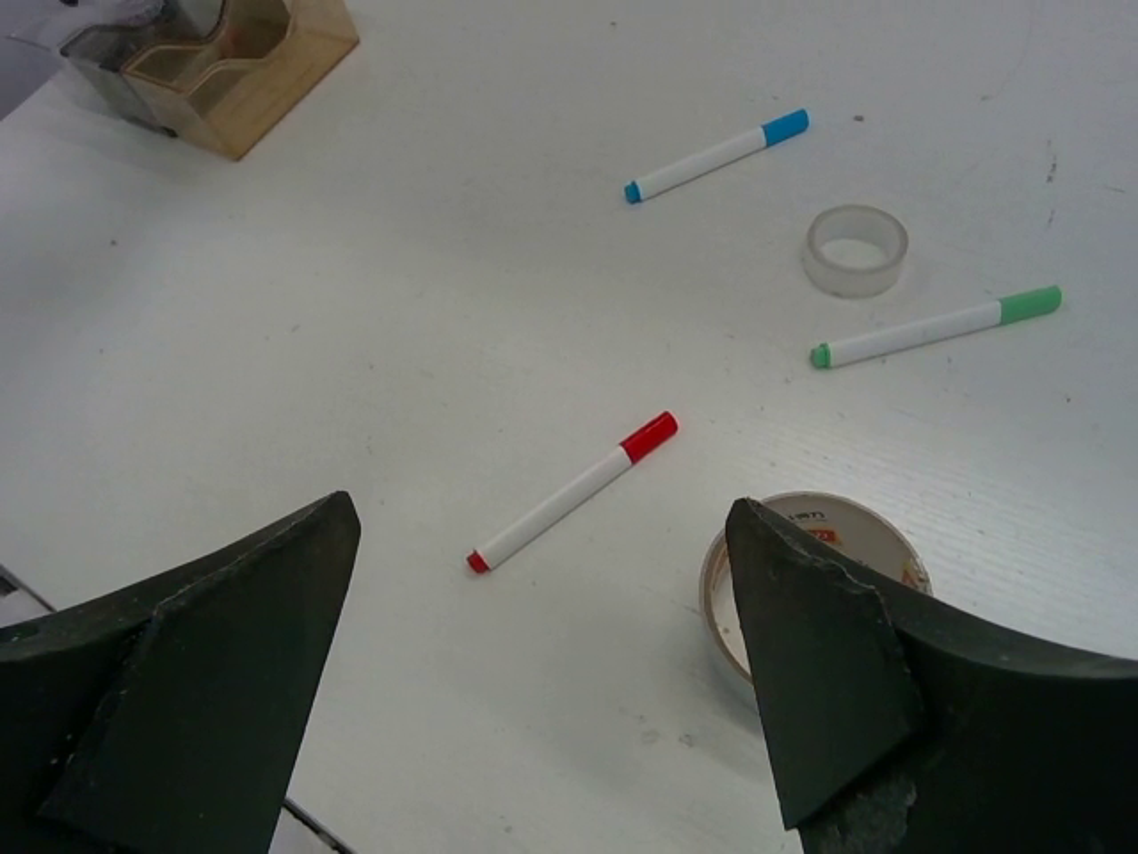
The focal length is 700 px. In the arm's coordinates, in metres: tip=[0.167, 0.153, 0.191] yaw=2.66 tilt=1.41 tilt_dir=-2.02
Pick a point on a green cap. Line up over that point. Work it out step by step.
Green cap: at (1033, 303)
Going straight down, the gripper lands at: (638, 679)
Error right in the picture ≈ 0.206 m
Error up in the picture ≈ 0.170 m
Picture right, in the arm's axes = (cos(yaw), sin(yaw)) = (cos(2.66), sin(2.66)) = (-0.886, 0.463)
Picture up, in the arm's axes = (-sin(yaw), cos(yaw)) = (-0.463, -0.886)
Move = error right × picture right + error up × picture up = 0.206 × (-0.886, 0.463) + 0.170 × (-0.463, -0.886) = (-0.261, -0.055) m
Target = tip + move = (0.167, 0.153) + (-0.261, -0.055) = (-0.094, 0.098) m
Distance to move = √((-0.261)² + (-0.055)²) = 0.267 m
Lined up to begin with (within 0.02 m)? 0.267 ≥ 0.02, so no
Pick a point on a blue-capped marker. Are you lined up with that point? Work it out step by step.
Blue-capped marker: at (795, 123)
Going straight down, the gripper lands at: (638, 679)
Error right in the picture ≈ 0.115 m
Error up in the picture ≈ 0.324 m
Picture right, in the arm's axes = (cos(yaw), sin(yaw)) = (cos(2.66), sin(2.66)) = (-0.886, 0.463)
Picture up, in the arm's axes = (-sin(yaw), cos(yaw)) = (-0.463, -0.886)
Move = error right × picture right + error up × picture up = 0.115 × (-0.886, 0.463) + 0.324 × (-0.463, -0.886) = (-0.252, -0.234) m
Target = tip + move = (0.167, 0.153) + (-0.252, -0.234) = (-0.085, -0.081) m
Distance to move = √((-0.252)² + (-0.234)²) = 0.344 m
Lined up (within 0.02 m)? 0.344 ≥ 0.02, so no
